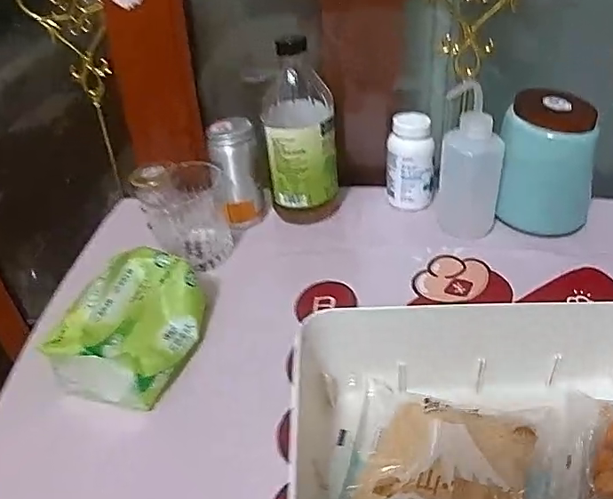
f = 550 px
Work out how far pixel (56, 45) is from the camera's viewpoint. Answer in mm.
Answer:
614
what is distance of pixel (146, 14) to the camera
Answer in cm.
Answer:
53.8
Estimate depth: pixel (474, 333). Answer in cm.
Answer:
35.7
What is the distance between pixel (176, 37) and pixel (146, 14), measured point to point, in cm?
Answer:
4.5
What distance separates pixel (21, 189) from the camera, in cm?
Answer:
75.4
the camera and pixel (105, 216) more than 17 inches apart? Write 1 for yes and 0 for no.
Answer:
1
